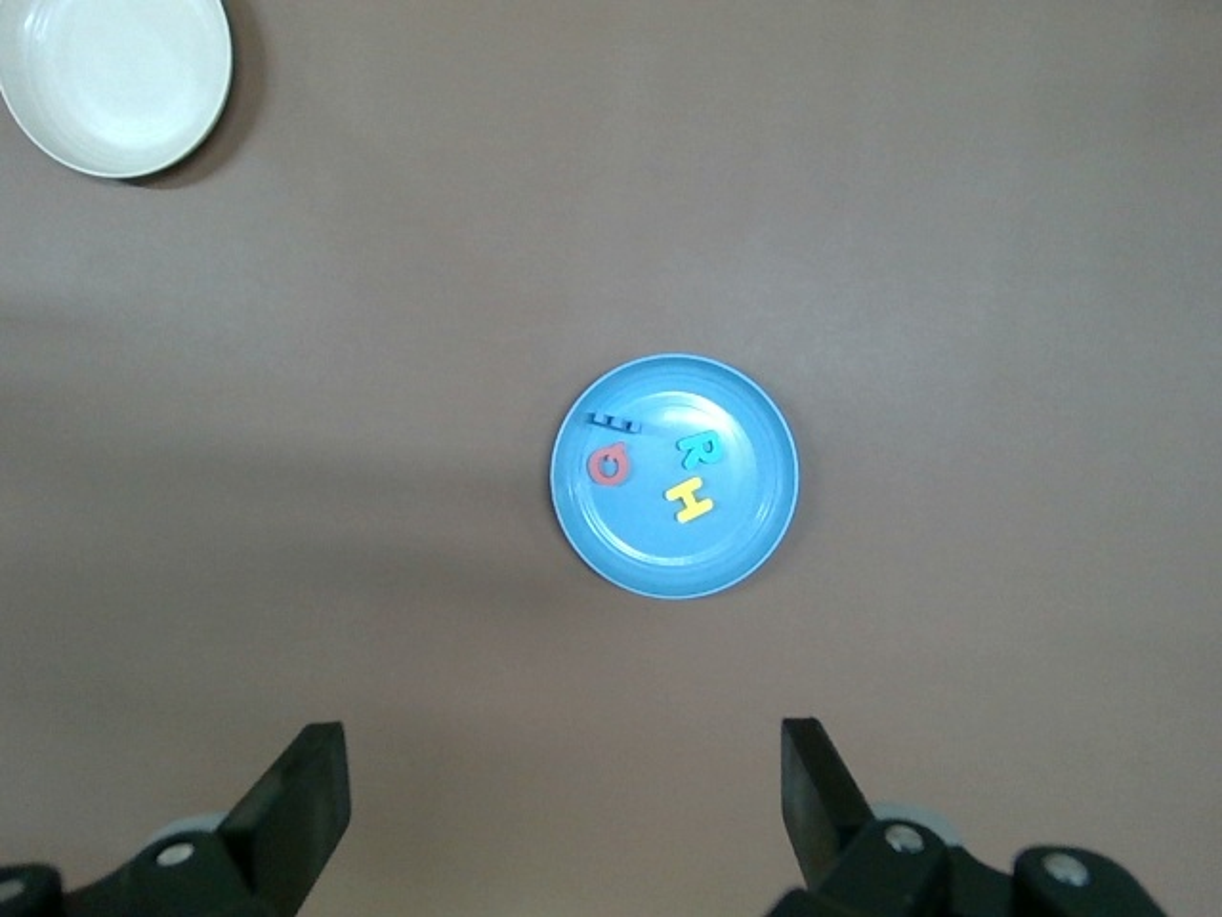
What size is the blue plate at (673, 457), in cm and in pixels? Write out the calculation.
Real size ~ 19.7 cm
Edge pixels: (550, 476), (797, 476)
Size in pixels = 797 - 550 = 247 px
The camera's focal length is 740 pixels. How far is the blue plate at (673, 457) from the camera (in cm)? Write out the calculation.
Distance from the camera = focal length * real size / size in pixels = 740 * 19.7 / 247 = 59.0 cm
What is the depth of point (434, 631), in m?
0.642
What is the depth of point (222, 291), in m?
0.627
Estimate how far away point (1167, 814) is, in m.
0.613
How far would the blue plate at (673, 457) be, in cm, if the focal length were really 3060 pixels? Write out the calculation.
Distance from the camera = focal length * real size / size in pixels = 3060 * 19.7 / 247 = 244.1 cm
